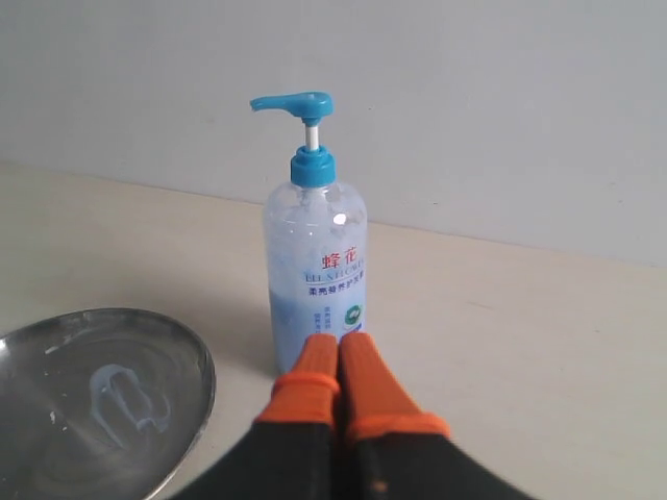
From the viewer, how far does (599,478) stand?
395 millimetres

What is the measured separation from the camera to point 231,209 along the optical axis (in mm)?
774

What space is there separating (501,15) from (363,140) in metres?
0.22

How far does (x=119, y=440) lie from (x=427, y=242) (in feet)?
1.40

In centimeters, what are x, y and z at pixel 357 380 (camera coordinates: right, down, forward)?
(0.5, 2.7, 9.3)

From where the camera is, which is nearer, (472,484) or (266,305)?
(472,484)

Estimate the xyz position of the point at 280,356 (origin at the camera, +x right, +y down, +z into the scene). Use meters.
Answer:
(-0.047, 0.117, 0.477)

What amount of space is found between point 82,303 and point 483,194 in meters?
0.50

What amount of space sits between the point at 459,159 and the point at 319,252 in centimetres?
31.2

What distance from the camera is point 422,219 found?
0.70m

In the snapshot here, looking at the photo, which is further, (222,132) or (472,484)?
(222,132)

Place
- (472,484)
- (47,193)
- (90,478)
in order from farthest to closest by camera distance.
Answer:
(47,193), (90,478), (472,484)

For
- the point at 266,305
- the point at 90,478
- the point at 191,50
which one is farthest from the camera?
the point at 191,50

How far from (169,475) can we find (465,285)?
0.37 meters

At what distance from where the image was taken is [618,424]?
1.430 ft

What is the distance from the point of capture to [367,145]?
2.198 feet

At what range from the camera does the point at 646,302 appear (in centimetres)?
56.9

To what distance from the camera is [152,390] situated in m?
0.48

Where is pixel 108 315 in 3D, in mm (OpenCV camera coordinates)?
(-235, 90, 548)

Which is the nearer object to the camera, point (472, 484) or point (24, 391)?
point (472, 484)

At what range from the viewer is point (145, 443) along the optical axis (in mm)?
431

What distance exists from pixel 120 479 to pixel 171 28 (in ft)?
1.76

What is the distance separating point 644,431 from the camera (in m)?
0.43
